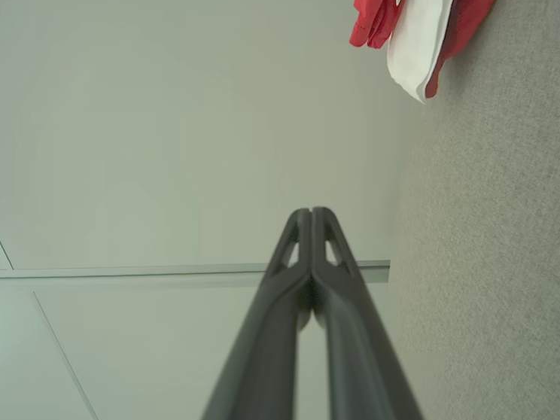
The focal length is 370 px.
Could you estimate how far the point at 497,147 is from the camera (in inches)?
8.17

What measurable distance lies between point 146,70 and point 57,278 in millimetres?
563

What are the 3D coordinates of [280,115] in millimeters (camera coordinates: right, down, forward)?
(2, -188, 729)

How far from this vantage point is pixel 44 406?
1131 mm

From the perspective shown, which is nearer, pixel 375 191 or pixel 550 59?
pixel 550 59

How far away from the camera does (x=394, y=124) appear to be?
73.7 centimetres

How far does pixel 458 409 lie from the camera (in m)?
0.277

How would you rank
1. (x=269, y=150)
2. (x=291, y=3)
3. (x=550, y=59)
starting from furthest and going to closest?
(x=269, y=150) > (x=291, y=3) > (x=550, y=59)

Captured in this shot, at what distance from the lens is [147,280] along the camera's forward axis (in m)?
0.928

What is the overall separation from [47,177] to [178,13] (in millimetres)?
443

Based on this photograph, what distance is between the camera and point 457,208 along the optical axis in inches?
10.22

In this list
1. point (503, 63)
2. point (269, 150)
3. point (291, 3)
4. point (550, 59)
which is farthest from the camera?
point (269, 150)

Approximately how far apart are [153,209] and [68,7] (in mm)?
414

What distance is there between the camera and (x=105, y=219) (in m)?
0.847

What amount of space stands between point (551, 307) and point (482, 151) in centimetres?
9.7

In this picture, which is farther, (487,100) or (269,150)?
(269,150)

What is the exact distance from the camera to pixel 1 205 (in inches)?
32.75

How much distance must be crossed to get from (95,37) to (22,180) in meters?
0.355

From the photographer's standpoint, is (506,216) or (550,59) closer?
(550,59)

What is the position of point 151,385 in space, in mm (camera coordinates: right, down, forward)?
(-368, 506, 1116)

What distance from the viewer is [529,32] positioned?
0.578ft

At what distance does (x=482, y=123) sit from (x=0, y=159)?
2.931ft

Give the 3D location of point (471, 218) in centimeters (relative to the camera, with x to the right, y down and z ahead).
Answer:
(12.7, 0.6, 24.1)
